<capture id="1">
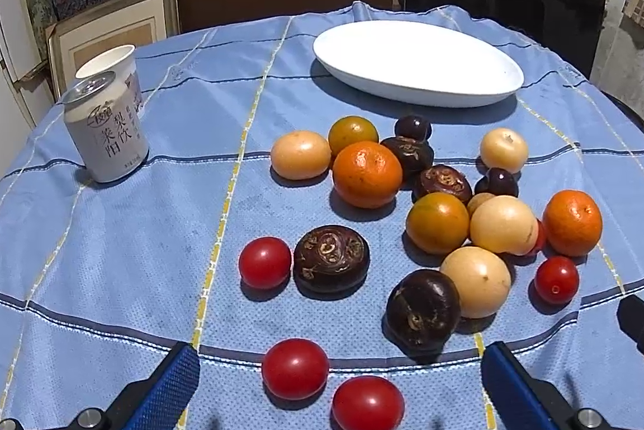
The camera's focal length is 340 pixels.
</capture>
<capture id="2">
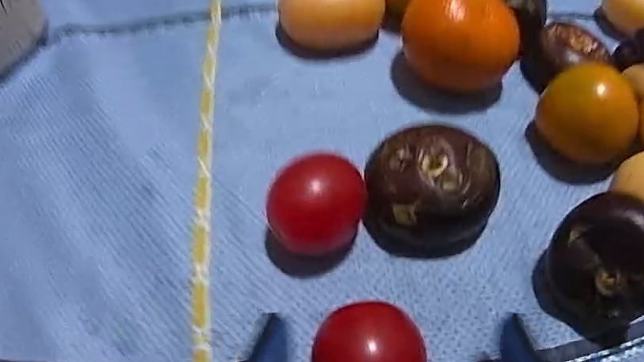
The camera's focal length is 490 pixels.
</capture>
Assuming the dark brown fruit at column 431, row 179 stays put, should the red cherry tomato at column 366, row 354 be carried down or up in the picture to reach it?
up

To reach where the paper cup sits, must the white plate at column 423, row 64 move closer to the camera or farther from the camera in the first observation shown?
closer

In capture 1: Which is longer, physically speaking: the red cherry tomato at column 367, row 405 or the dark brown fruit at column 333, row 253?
dark brown fruit

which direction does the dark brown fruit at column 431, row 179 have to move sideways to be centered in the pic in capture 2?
left

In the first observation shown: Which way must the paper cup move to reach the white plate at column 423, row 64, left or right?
right

